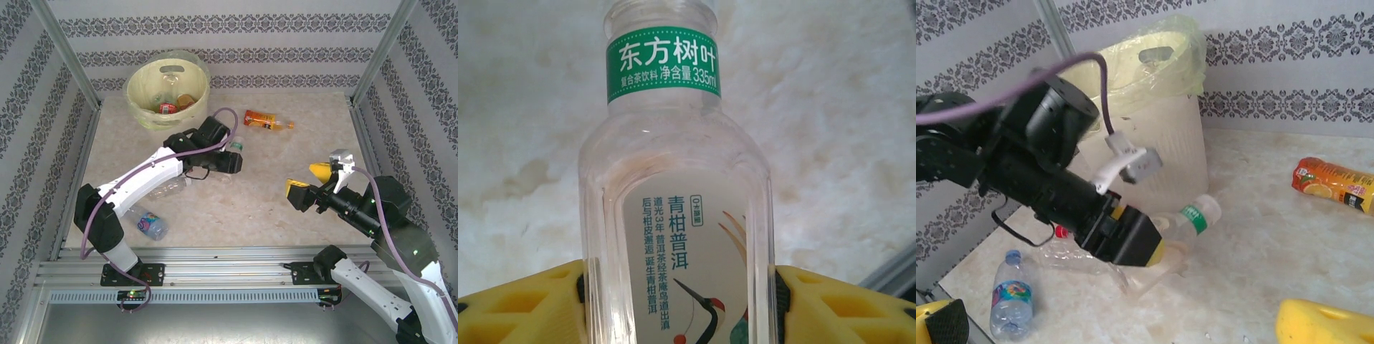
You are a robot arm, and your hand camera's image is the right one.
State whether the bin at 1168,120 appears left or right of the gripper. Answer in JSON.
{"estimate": "right"}
